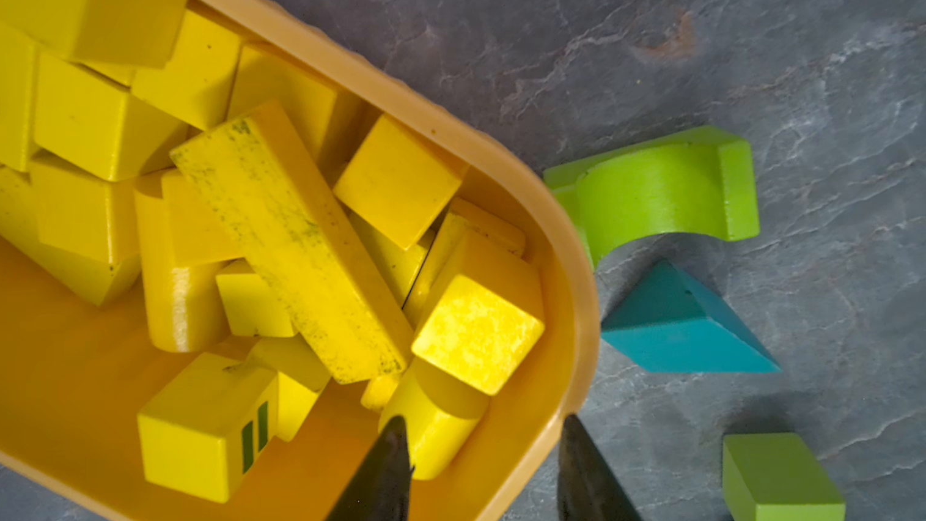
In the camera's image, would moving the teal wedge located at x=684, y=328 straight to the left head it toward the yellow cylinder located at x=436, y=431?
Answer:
Yes
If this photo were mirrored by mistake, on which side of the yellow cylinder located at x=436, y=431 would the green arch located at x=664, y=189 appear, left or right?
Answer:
Left
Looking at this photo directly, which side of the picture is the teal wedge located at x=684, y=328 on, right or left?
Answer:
Right
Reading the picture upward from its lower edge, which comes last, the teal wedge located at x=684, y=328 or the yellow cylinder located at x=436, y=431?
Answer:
The teal wedge
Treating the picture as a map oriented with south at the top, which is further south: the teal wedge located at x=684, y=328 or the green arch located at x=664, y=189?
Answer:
The green arch
